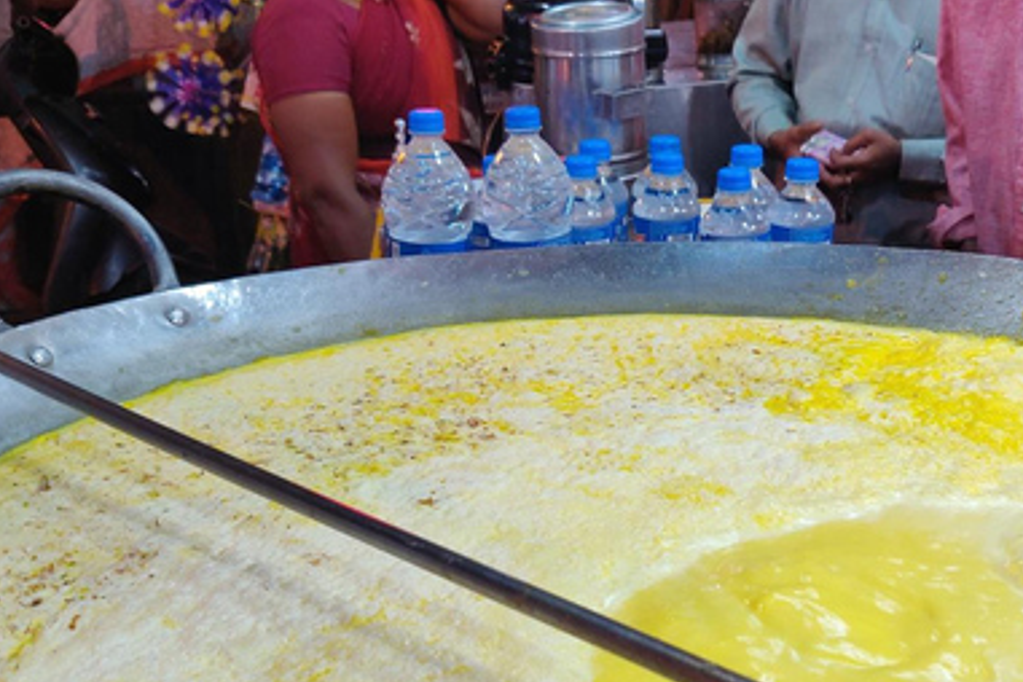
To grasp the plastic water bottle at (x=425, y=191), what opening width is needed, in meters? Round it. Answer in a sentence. To fit around the plastic water bottle at (x=425, y=191), the fingers should spread 0.1 m.
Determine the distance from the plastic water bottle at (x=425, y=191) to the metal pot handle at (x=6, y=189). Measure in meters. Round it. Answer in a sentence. From the plastic water bottle at (x=425, y=191) to the metal pot handle at (x=6, y=189) it is 0.6 m.
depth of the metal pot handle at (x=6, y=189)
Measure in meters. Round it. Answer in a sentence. The camera is separated from the metal pot handle at (x=6, y=189) by 1.3 m.
